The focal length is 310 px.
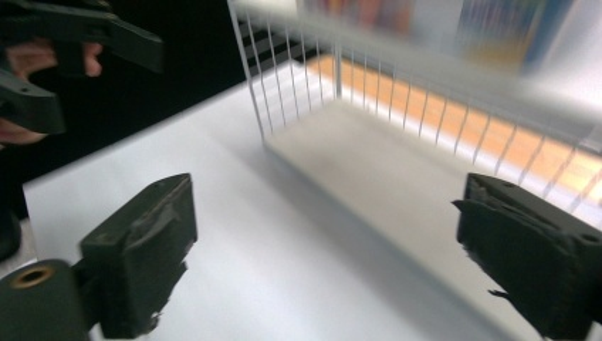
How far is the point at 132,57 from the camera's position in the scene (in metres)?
0.228

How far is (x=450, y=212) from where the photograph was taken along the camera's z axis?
325 millimetres

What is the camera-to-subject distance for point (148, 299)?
0.067 m

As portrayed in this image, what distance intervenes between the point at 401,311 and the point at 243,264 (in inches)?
6.32

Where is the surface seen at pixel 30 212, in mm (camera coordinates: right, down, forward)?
(-362, 57, 411)

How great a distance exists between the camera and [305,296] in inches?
11.59

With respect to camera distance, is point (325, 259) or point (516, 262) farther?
point (325, 259)

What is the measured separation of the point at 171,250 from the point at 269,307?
24.2 centimetres

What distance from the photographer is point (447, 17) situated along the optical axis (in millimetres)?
163

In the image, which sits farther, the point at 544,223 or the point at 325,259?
the point at 325,259

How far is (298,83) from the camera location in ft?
1.856

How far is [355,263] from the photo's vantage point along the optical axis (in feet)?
1.022

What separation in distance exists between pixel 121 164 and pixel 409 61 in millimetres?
440

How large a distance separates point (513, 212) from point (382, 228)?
257 mm

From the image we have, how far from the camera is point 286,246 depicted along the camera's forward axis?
0.335m

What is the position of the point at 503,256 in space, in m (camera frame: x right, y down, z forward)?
(0.050, 0.021, 0.075)

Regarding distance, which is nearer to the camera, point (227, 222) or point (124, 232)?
point (124, 232)
